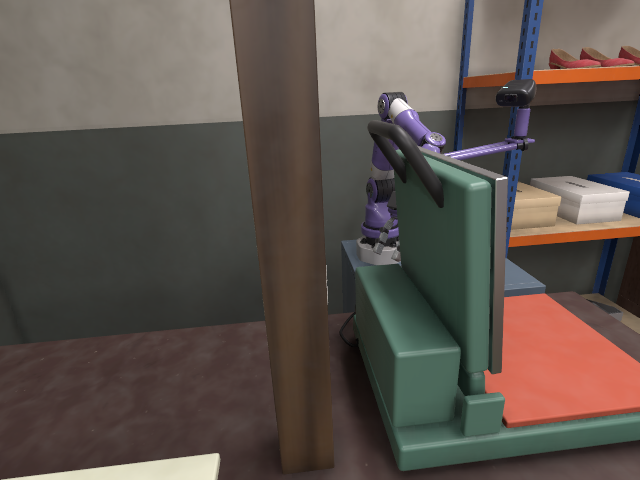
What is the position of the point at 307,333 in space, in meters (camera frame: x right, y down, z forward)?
(-0.014, 0.106, 0.428)

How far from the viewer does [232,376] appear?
0.685 metres

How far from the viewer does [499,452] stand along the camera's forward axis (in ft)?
1.619

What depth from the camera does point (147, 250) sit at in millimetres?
1749

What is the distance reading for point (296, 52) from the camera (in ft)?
1.071

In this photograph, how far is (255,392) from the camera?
64.5 cm

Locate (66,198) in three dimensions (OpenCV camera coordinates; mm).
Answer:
(-1091, -179, 1631)

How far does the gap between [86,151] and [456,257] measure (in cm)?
164.4

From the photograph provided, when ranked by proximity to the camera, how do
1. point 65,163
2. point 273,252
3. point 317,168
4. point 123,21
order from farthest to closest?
point 65,163 > point 123,21 > point 273,252 > point 317,168

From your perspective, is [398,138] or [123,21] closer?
[398,138]

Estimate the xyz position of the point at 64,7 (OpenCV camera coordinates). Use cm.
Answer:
(-94.1, -85.6, 139.6)

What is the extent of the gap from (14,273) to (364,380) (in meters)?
1.812

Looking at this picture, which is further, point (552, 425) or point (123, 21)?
point (123, 21)

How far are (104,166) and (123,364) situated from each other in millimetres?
1159

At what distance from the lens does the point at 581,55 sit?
1.518m

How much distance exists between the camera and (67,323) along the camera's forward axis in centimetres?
183.6

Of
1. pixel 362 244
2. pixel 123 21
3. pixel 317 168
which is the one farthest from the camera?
pixel 123 21

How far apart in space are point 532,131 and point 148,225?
1.803m

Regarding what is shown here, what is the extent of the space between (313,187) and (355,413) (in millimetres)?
398

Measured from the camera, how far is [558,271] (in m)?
2.027

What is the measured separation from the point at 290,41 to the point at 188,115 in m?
1.393

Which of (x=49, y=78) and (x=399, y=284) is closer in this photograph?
(x=399, y=284)

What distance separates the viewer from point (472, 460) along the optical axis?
49.3 cm
